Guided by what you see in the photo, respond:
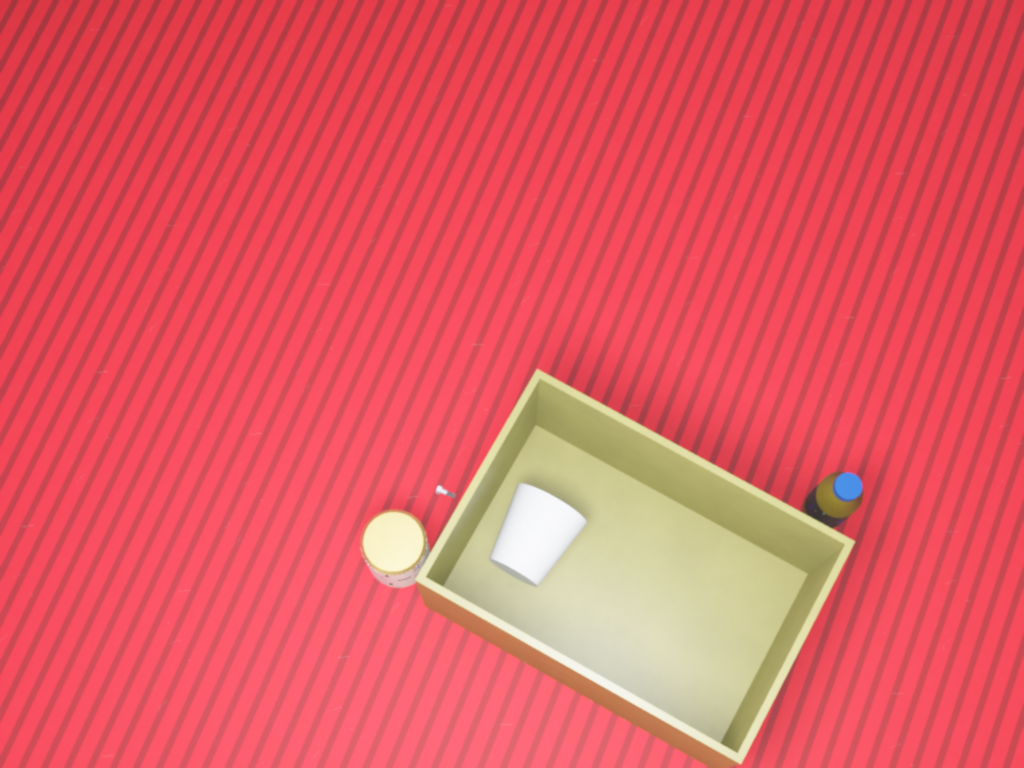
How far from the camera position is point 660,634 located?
6.289 feet

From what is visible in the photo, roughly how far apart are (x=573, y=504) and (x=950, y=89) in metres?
0.72

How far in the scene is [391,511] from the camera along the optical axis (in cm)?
184.4

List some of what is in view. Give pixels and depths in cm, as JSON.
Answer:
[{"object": "can", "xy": [394, 547], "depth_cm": 183.3}]

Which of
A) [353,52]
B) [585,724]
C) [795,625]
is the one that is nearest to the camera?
[795,625]

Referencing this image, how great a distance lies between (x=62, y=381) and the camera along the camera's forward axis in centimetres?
199.2

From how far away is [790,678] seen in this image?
190.8 centimetres

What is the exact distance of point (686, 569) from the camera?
1936 millimetres

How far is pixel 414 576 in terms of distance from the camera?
74.15 inches

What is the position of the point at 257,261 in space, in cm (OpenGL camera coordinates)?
(-31.3, 15.1, -203.2)

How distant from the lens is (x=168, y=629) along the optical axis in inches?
75.50

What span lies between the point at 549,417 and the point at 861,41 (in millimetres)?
657

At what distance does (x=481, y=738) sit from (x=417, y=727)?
0.07 m

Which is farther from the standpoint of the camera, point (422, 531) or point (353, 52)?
point (353, 52)

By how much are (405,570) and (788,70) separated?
812mm

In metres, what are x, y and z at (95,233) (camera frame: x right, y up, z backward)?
(-0.514, 0.186, -2.040)

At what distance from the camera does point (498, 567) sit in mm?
1913
